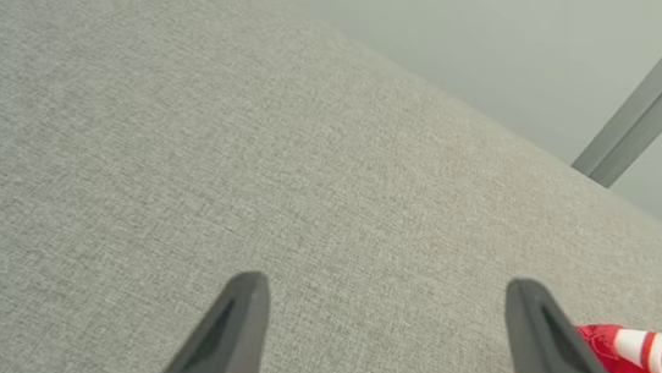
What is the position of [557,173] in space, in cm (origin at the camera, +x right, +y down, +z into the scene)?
(15.9, -0.9, 41.7)

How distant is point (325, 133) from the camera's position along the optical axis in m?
0.31

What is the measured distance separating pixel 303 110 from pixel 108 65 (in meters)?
0.10

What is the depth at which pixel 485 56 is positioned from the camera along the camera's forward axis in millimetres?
716

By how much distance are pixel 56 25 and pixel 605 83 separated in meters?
0.60

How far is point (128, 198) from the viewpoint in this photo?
0.23m

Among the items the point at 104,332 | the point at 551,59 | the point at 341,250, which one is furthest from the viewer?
the point at 551,59

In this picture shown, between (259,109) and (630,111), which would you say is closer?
(259,109)

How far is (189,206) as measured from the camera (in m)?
0.23

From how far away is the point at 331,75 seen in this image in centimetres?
37.4

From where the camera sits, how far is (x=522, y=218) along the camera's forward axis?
1.103ft

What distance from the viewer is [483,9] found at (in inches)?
27.27

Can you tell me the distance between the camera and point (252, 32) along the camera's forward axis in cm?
36.9

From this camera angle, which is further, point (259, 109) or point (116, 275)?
point (259, 109)

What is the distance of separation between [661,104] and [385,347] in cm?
61.6

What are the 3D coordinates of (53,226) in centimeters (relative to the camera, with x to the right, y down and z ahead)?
(-9.2, 1.4, 20.4)

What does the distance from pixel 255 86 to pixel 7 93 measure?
117 mm

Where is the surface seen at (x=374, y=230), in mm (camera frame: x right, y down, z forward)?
(20, 20, 270)

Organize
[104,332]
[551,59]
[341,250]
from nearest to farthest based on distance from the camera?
[104,332] → [341,250] → [551,59]

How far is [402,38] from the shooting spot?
0.73 m

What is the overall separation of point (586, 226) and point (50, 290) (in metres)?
0.30

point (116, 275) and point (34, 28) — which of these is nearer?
point (116, 275)

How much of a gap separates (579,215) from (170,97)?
25.5 cm
